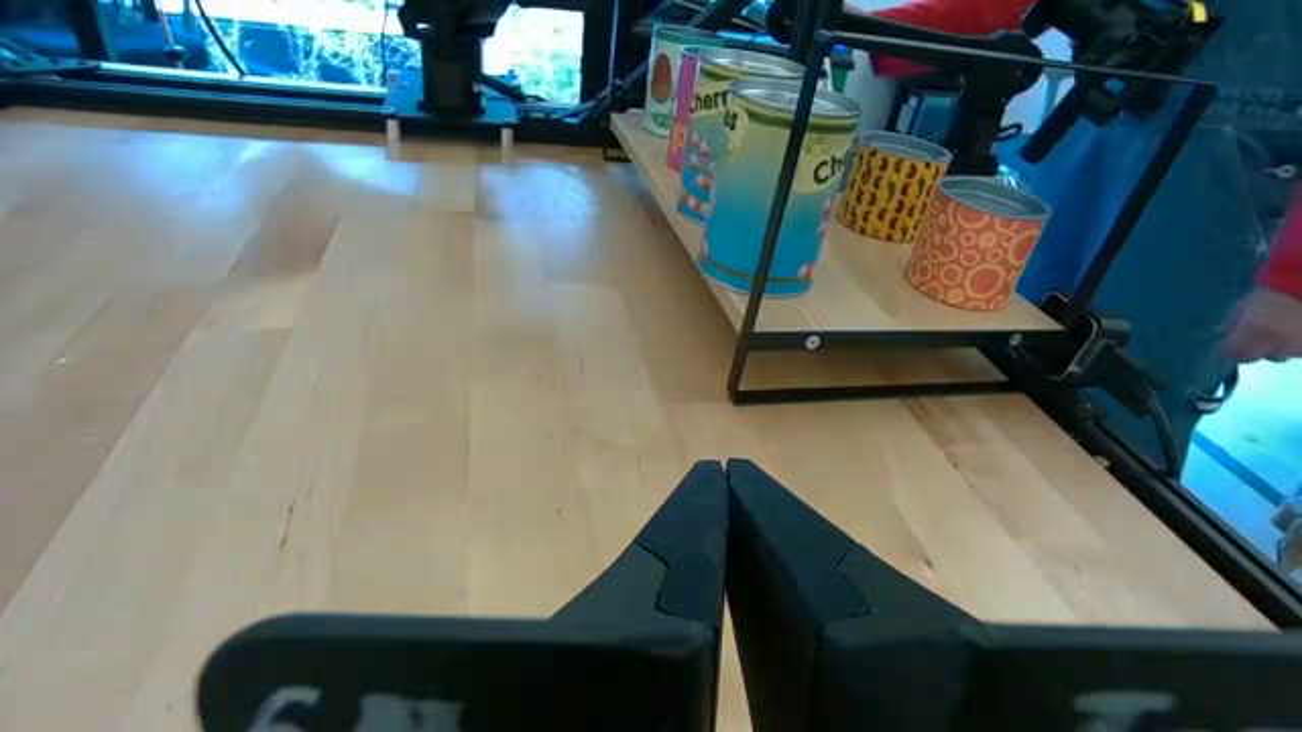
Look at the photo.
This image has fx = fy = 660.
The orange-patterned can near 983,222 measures 2.5 inches across.
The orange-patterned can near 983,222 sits 14.1 inches from the camera.
